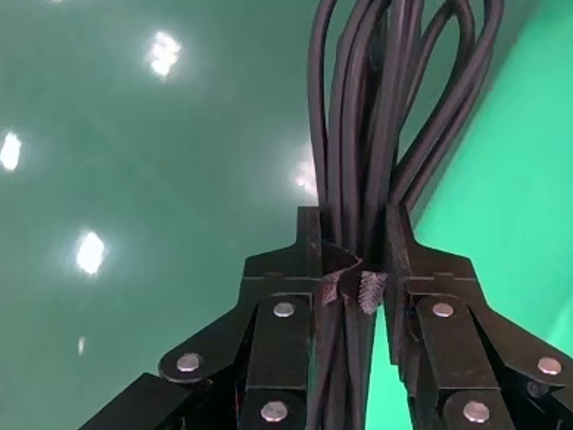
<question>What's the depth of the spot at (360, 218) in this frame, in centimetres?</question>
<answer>16.4 centimetres</answer>
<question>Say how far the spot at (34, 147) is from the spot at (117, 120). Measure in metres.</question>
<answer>0.148 metres</answer>
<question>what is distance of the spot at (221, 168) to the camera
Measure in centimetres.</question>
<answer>53.3 centimetres</answer>
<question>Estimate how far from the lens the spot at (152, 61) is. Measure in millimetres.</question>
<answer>582 millimetres</answer>
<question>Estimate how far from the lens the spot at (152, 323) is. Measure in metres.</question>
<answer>0.595 metres</answer>
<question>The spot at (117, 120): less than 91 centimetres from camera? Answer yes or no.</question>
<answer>yes</answer>
